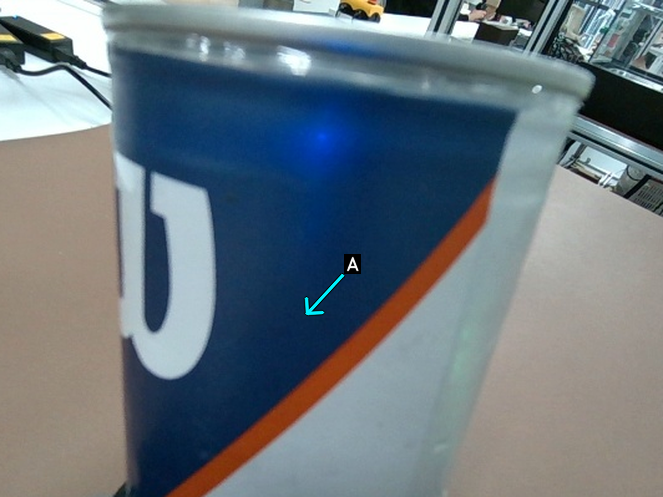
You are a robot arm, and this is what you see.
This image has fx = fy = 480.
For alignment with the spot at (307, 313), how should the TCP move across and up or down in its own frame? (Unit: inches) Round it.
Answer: Right by 0 inches / up by 3 inches.
